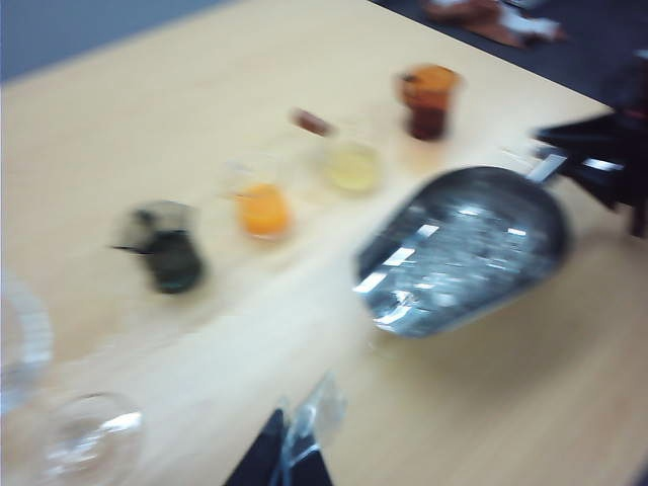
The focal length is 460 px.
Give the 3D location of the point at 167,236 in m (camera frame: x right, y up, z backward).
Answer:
(-0.145, 0.007, -0.404)

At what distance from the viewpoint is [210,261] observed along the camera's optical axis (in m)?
0.426

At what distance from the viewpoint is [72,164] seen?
0.524m

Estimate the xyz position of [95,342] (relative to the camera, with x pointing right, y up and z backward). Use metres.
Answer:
(-0.192, -0.080, -0.375)

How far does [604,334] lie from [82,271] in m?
0.449

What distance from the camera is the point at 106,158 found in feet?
1.737

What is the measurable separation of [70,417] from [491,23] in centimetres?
261.1

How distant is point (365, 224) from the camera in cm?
44.9

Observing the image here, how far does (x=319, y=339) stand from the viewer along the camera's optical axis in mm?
369

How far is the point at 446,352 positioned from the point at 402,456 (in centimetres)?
8.6

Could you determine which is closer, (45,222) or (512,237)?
(512,237)

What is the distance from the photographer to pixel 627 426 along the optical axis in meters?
0.316

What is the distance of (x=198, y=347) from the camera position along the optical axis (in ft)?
1.209

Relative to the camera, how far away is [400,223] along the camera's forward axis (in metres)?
0.364

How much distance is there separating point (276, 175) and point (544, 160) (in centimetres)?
26.4

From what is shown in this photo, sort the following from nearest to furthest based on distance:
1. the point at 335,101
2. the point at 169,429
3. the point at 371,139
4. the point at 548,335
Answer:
the point at 169,429 → the point at 548,335 → the point at 371,139 → the point at 335,101

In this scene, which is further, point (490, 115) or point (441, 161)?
point (490, 115)

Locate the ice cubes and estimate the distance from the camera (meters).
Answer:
(457, 252), 0.341 meters
